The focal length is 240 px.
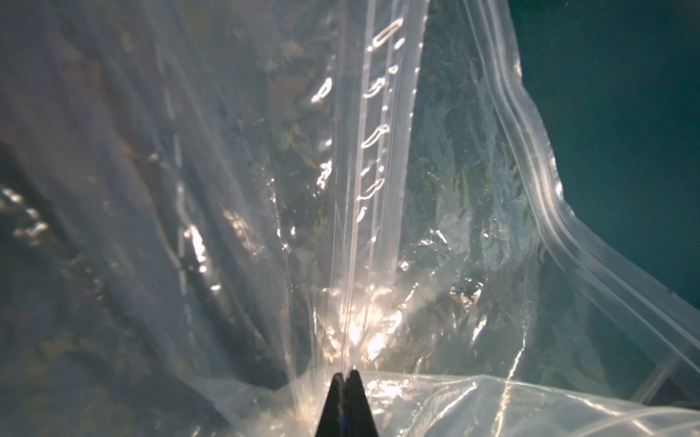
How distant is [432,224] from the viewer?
11.8 centimetres

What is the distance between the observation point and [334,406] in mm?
73

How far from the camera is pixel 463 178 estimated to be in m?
0.118

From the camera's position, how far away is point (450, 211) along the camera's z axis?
0.119 meters

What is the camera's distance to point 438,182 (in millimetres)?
115

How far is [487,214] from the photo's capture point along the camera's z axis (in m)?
0.123

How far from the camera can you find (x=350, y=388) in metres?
0.080

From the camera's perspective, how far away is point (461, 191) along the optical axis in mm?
119

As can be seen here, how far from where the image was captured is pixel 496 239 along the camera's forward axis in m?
0.126
